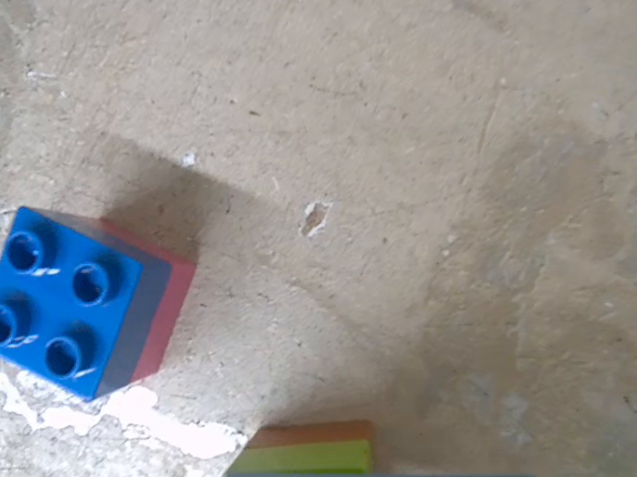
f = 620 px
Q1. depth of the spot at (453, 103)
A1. about 16.6 centimetres

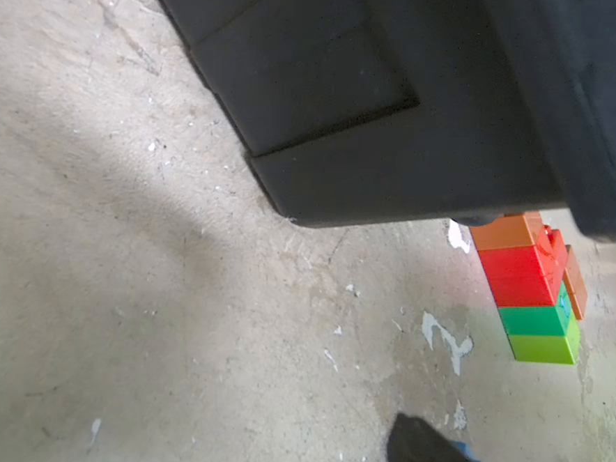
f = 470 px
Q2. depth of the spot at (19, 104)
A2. about 10.5 centimetres

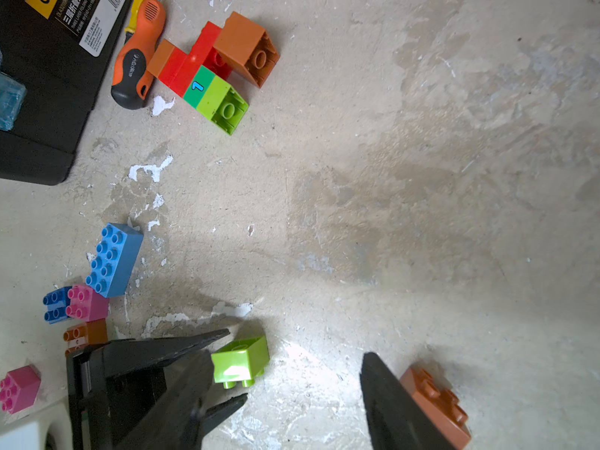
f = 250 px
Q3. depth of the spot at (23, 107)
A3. about 23.3 centimetres

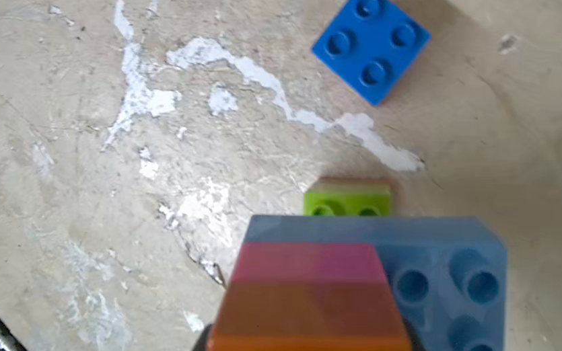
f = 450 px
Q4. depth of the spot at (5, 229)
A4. about 24.7 centimetres

